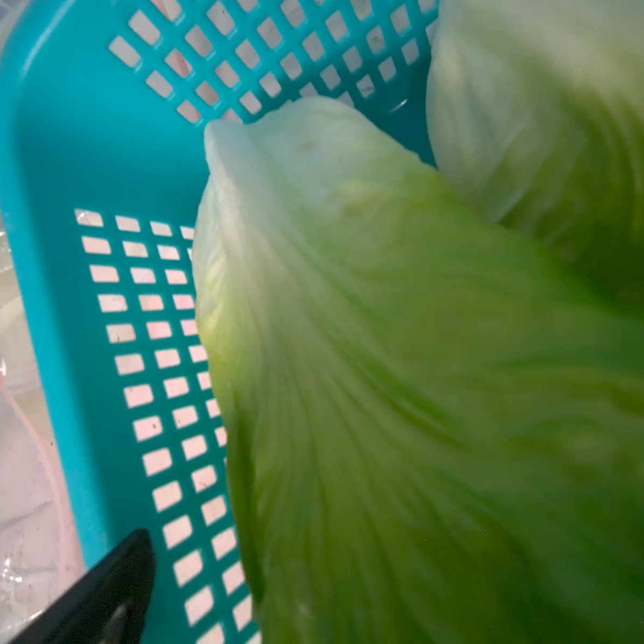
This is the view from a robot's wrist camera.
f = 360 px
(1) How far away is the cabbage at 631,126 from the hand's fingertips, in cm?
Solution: 11 centimetres
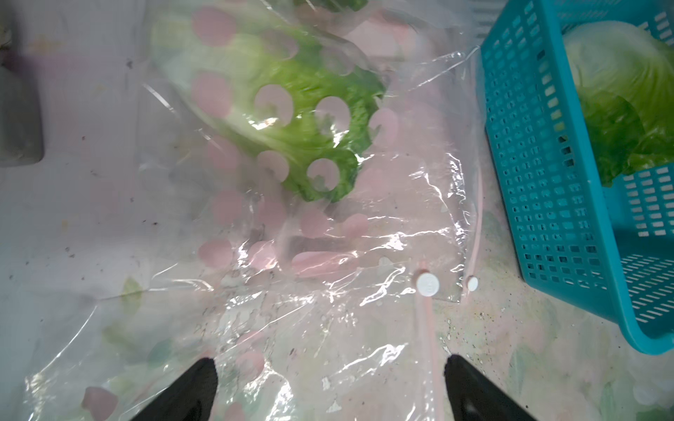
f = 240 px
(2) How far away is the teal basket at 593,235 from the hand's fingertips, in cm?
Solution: 25 centimetres
